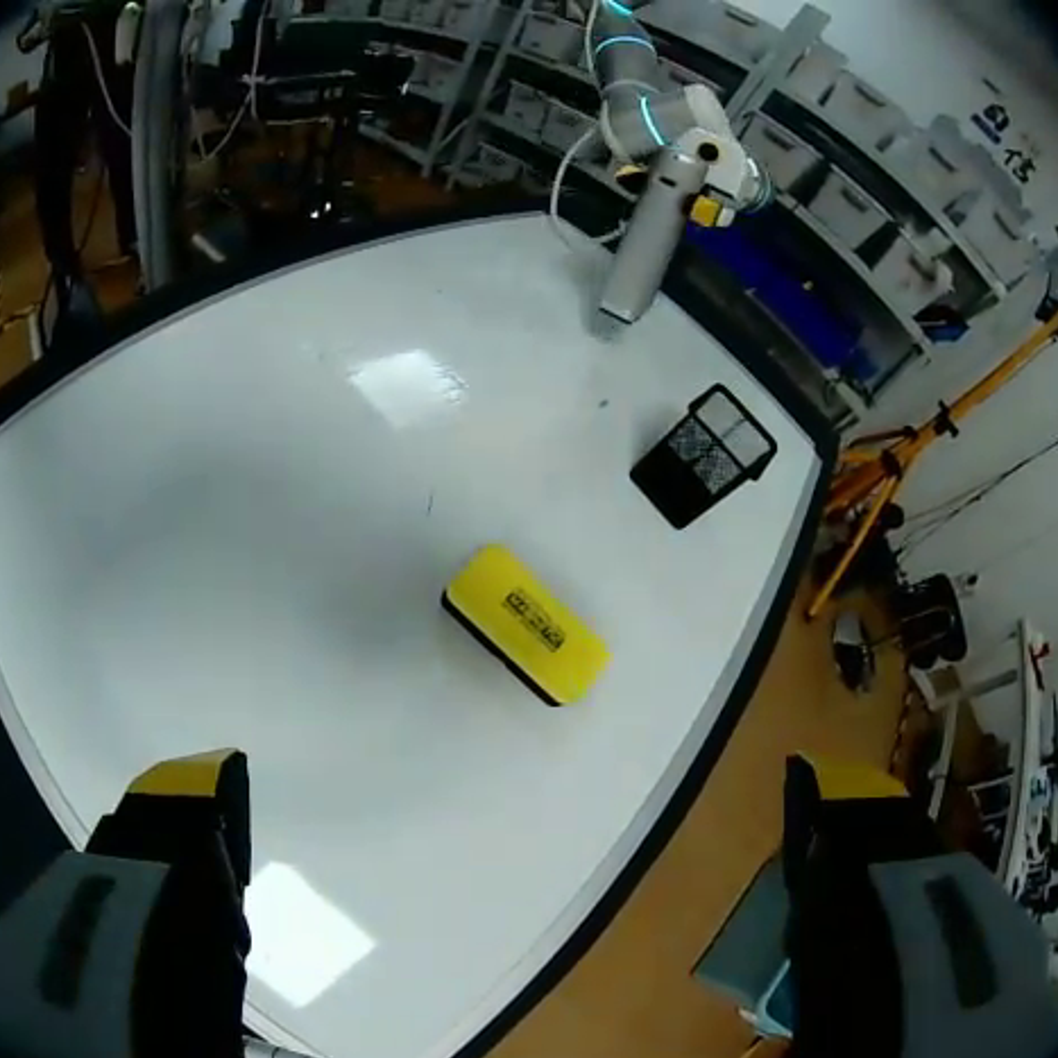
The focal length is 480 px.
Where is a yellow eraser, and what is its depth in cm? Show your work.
Position in the image: (497, 599)
Edges: (465, 569), (590, 687)
Size in the image = √((590 - 465)² + (687 - 569)²) = 172 px
Real size ≈ 10.9 cm
Distance = focal length · real size / size in the image = 480 · 10.9 / 172 = 30.4 cm
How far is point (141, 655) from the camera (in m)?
0.22
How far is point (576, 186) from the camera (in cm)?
175.3
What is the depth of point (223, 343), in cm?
32.8
